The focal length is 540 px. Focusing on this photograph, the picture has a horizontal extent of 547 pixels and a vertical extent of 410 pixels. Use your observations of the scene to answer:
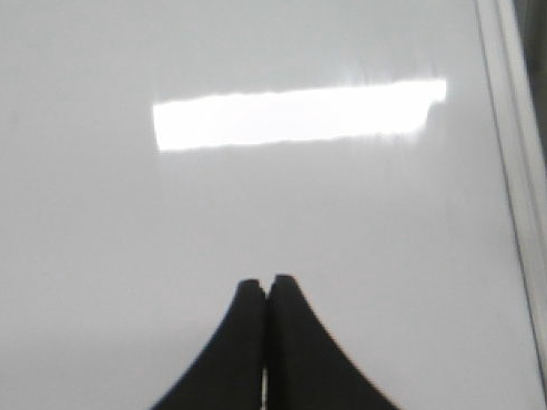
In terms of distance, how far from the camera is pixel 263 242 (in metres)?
0.26

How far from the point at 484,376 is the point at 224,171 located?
5.88 inches

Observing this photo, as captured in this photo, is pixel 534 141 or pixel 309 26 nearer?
pixel 534 141

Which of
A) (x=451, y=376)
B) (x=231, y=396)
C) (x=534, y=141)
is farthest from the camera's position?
(x=534, y=141)

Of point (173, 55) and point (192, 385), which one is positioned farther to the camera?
point (173, 55)

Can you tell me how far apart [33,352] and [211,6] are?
0.20 metres

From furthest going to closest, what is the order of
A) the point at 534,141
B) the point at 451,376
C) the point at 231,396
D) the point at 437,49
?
1. the point at 437,49
2. the point at 534,141
3. the point at 451,376
4. the point at 231,396

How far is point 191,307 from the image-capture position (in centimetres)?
24.9

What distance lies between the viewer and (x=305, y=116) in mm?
281

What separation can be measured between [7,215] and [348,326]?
0.17m

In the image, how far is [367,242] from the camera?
0.855ft

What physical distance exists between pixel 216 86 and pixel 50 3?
4.20 inches

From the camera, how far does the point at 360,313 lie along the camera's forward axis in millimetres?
249

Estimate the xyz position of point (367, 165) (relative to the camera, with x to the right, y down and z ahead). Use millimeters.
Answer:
(48, -20, 273)

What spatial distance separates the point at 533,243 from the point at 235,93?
0.533 ft

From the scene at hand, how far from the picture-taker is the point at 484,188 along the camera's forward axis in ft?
0.88

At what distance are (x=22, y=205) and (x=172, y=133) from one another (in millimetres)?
79

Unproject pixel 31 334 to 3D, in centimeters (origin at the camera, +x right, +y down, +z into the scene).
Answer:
(-10.6, 5.6, 24.3)

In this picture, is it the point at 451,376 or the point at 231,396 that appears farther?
the point at 451,376

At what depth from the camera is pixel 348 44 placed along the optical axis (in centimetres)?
29.2

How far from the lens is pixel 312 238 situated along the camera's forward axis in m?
0.26

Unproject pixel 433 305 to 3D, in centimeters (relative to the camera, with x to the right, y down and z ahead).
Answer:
(7.2, 4.5, 25.0)

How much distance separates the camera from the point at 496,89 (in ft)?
0.92
